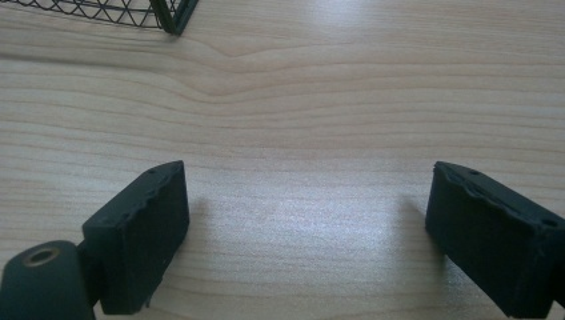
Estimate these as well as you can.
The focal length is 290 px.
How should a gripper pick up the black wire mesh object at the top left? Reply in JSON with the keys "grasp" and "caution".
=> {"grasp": "move the camera to see more of it, then pinch a solid part of its frame", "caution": "use gentle force so the thin wires do not bend or snag"}
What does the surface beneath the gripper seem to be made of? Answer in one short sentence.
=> It seems to be made of light wood or a wood-look laminate.
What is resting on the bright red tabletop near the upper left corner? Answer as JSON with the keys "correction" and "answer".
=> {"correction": "the tabletop is not bright red; it is pale with a wood grain", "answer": "part of a black wire mesh object"}
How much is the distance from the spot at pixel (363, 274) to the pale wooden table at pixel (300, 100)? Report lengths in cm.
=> 7.5 cm
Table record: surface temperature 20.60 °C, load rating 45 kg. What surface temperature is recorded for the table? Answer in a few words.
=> 20.60 °C
